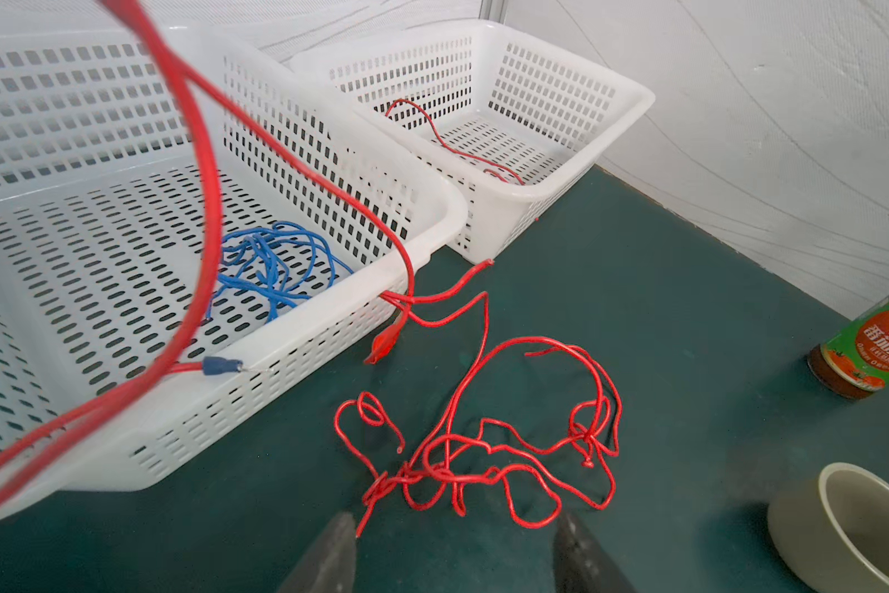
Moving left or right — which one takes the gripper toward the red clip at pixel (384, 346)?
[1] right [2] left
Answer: 2
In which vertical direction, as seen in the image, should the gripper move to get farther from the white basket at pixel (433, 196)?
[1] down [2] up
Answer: 1
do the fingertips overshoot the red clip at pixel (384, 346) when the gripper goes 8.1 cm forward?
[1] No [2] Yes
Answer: 1
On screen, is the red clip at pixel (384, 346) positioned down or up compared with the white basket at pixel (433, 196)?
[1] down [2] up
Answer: 1
